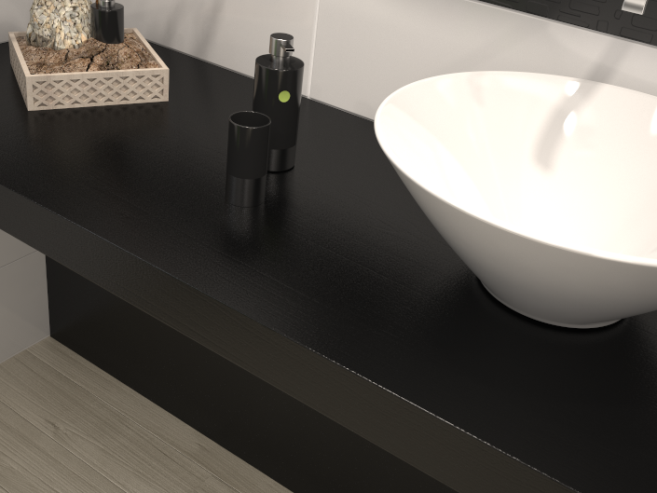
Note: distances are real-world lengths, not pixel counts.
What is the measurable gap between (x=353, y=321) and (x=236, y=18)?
91 centimetres

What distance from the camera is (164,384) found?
2040 millimetres

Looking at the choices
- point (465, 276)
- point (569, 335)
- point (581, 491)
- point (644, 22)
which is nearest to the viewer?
point (581, 491)

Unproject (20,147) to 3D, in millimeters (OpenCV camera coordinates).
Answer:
(-509, -164, 1357)

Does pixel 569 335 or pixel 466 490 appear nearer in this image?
pixel 466 490

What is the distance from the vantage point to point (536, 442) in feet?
2.95

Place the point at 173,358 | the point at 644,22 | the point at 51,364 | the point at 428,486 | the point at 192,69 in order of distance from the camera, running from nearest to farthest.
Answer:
the point at 644,22 → the point at 428,486 → the point at 192,69 → the point at 173,358 → the point at 51,364

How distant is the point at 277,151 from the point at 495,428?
0.63 meters

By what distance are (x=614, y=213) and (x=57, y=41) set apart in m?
1.05

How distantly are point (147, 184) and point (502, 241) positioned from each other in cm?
63

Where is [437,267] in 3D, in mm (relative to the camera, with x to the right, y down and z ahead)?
(154, 30, 1177)

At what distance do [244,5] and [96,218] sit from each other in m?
0.70

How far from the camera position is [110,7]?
1.54m

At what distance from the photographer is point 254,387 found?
1843 mm

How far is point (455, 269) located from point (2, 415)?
4.34 feet

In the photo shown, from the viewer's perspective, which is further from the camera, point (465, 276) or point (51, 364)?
point (51, 364)

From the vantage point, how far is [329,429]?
1754mm

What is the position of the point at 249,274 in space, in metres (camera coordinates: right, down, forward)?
(-0.11, 0.04, 1.11)

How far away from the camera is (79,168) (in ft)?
4.32

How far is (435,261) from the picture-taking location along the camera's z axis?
119 centimetres

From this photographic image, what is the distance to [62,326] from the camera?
221cm

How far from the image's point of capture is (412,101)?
117 centimetres

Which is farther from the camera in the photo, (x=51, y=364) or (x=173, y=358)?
(x=51, y=364)
